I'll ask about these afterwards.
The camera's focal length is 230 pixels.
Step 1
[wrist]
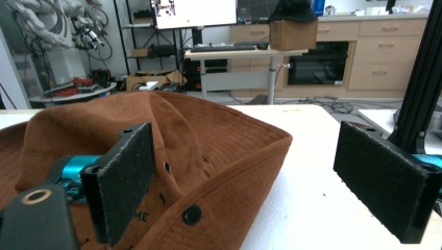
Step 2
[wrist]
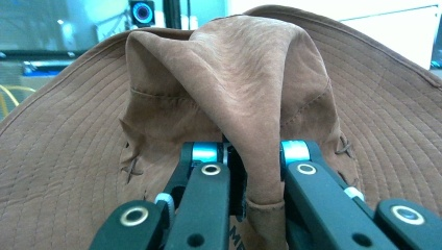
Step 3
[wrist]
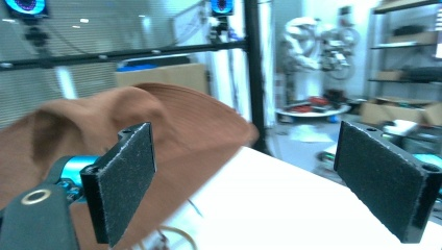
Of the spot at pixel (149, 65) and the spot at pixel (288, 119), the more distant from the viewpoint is the spot at pixel (288, 119).
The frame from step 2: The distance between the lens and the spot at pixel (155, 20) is 4.0 feet.
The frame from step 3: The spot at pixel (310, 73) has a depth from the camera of 9.7 feet.
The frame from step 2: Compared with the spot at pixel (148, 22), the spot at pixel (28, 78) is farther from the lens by 1.2 feet.
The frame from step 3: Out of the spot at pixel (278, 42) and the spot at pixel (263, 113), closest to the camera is the spot at pixel (263, 113).
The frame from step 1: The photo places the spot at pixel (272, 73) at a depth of 6.4 feet.
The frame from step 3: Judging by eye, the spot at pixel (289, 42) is 9.1 feet from the camera.
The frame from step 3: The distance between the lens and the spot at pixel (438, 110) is 6.6 feet.
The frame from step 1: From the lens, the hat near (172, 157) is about 0.7 feet away.
